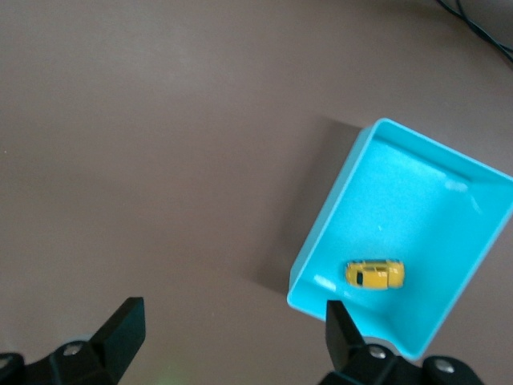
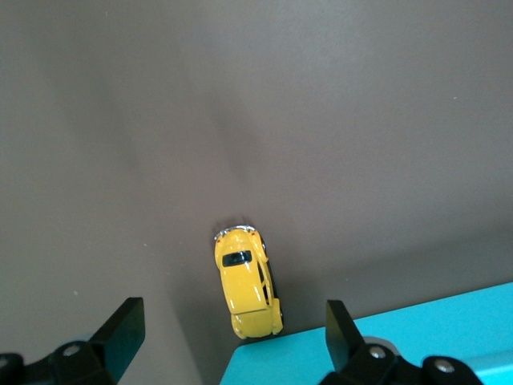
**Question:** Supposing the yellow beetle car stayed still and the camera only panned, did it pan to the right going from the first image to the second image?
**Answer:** Yes.

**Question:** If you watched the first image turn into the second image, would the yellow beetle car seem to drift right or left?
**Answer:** Left.

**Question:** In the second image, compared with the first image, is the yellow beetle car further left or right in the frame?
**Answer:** Left.

